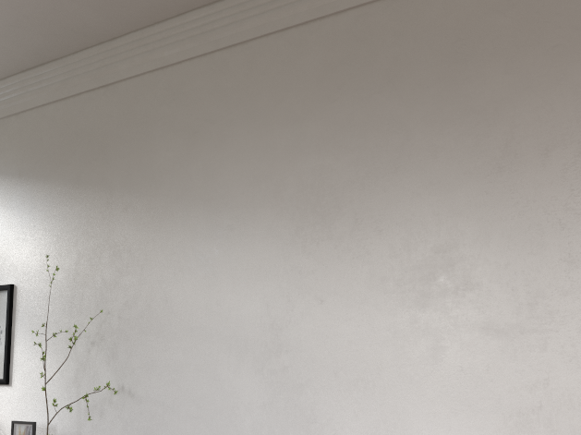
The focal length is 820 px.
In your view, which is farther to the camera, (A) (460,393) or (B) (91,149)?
(B) (91,149)

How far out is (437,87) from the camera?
15.0ft

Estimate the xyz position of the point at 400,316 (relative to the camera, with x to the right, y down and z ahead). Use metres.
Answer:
(0.61, 0.54, 4.47)

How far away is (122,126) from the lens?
20.4 ft

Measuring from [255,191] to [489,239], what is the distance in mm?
1679

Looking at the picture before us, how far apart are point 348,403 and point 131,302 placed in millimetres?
1996

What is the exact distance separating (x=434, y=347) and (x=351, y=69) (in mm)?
1749

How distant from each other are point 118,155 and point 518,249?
129 inches

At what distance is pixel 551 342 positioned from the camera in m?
3.90

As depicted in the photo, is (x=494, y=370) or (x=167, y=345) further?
(x=167, y=345)

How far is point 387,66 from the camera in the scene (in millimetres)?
4796

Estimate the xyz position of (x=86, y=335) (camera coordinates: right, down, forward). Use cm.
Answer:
(-152, 88, 613)

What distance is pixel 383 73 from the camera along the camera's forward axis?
4.80 metres

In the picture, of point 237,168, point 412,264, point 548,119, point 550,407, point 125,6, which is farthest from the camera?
point 125,6

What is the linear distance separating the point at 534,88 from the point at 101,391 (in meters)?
3.54

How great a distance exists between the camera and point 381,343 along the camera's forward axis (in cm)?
451

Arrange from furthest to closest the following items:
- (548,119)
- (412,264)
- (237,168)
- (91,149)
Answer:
(91,149) → (237,168) → (412,264) → (548,119)

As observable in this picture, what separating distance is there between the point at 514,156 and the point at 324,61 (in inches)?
57.2

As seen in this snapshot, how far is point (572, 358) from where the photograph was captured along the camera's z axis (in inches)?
151

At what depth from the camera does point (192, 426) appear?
5313mm

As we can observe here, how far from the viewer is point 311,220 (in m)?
4.96

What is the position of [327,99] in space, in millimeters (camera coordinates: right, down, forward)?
(227, -713, 5039)

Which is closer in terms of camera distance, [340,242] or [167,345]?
[340,242]
